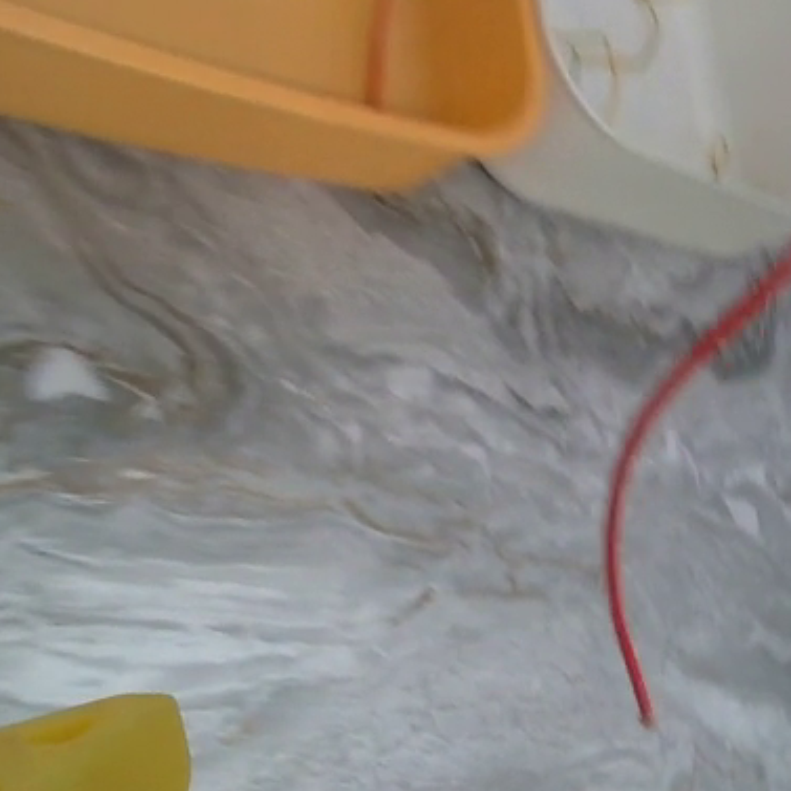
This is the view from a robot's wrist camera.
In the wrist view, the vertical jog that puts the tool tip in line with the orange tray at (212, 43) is 71 mm up.
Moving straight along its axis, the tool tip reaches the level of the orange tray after 281 mm.
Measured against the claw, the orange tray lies left.
